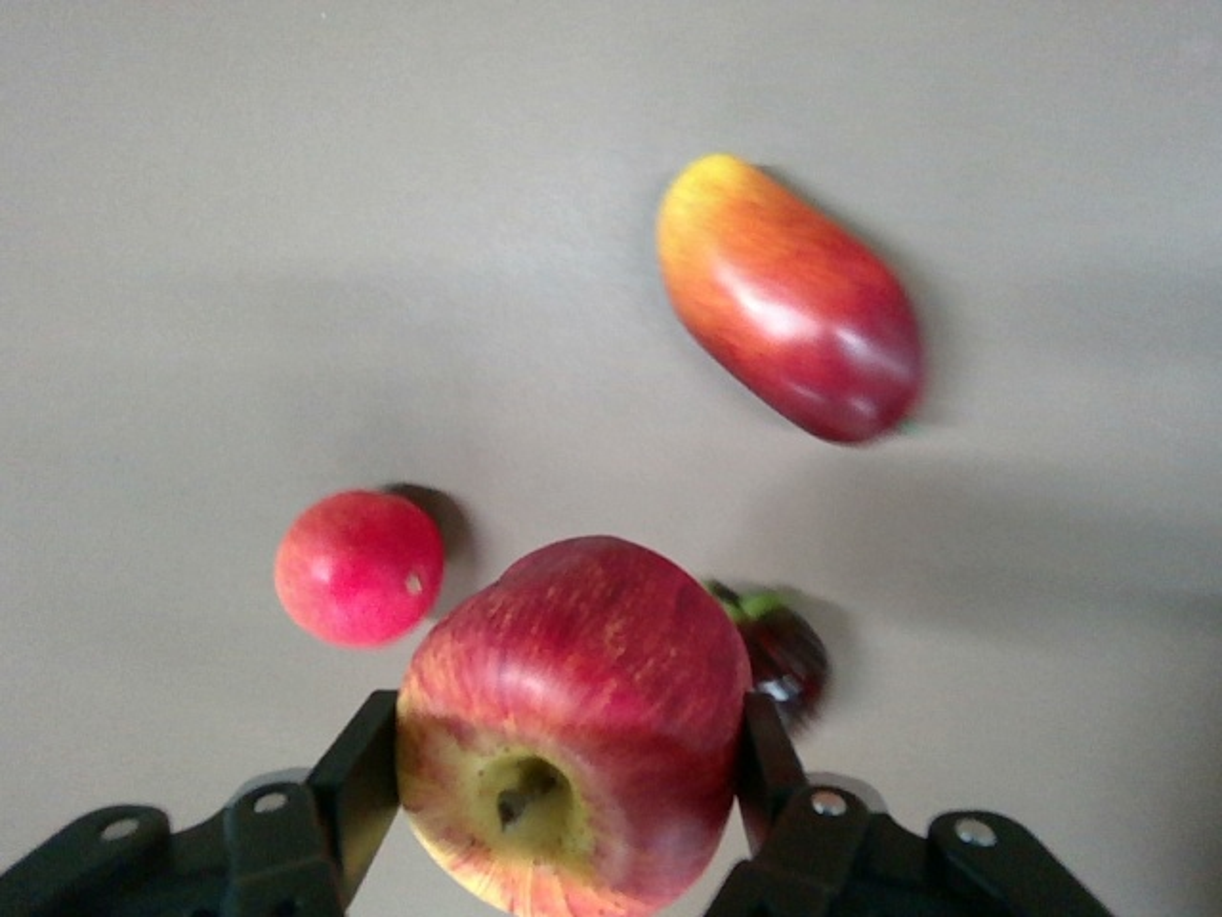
1. Switching this landscape shot to portrait by rotating it 90 degrees to the left, is the small dark red fruit at pixel <787, 654> below or above the red apple?
above
2. Stretching a string straight from the camera to each, which of the red apple or the small dark red fruit at pixel <787, 654> needs more string?
the small dark red fruit
3. Looking at a see-through print of this image from the printed side, is the red-yellow oblong fruit at pixel <789, 297> to the left or right of the red apple?
right
4. Does the small round red fruit at pixel <358, 568> sit sideways between the red-yellow oblong fruit at pixel <789, 297> and the image's right edge?
no
5. A speaker who always confuses left and right asks for 'the right one' of the small round red fruit at pixel <358, 568> and the small dark red fruit at pixel <787, 654> in this picture. Which do they actually want, the small round red fruit at pixel <358, 568> or the small dark red fruit at pixel <787, 654>?
the small round red fruit
